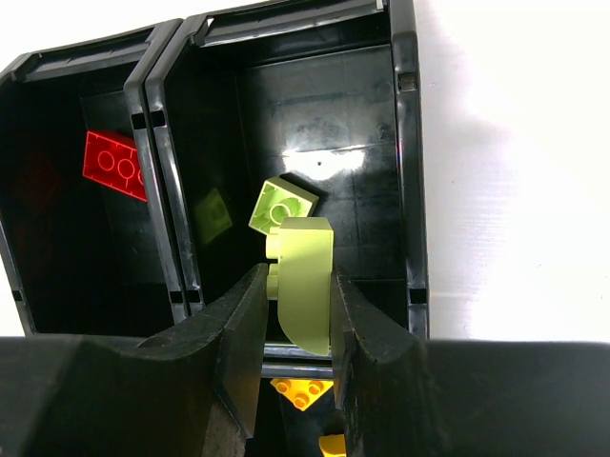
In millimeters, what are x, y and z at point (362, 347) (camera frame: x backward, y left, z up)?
(-67, -9, -22)

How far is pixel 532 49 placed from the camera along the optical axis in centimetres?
19.5

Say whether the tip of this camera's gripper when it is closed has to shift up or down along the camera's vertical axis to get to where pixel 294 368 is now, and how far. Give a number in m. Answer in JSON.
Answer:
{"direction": "down", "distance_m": 0.052}

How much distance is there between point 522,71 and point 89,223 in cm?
29.1

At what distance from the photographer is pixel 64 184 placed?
247 millimetres

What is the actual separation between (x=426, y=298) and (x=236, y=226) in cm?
12.0

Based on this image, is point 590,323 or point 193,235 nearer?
point 193,235

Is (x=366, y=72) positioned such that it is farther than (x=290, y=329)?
Yes

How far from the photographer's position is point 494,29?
196mm

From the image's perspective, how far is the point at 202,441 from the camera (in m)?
0.071

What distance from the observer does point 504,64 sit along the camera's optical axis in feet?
0.654

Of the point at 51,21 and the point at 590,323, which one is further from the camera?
the point at 51,21

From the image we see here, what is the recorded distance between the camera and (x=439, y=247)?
232mm

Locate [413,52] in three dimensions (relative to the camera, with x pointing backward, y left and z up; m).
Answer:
(-0.140, -0.038, 0.065)

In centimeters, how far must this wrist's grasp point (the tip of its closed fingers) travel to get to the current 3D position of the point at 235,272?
8.4

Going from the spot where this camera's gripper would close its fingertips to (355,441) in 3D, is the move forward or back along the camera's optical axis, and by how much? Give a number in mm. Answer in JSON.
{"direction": "back", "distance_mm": 74}

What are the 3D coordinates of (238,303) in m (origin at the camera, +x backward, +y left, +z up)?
(-0.101, 0.020, -0.021)

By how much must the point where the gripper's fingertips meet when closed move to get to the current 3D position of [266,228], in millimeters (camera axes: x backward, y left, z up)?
(-81, 23, 17)

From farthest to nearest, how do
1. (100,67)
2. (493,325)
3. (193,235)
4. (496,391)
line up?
(493,325) → (100,67) → (193,235) → (496,391)

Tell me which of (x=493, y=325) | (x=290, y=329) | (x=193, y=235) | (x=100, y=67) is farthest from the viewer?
(x=493, y=325)

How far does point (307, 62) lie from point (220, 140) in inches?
2.73

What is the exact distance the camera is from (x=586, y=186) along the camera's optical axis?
20.5cm

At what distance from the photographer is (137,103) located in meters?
0.170

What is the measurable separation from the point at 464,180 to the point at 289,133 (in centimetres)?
10.9

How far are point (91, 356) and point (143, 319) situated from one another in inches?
9.61

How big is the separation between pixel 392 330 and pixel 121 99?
0.828 feet

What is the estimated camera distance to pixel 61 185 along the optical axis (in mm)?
245
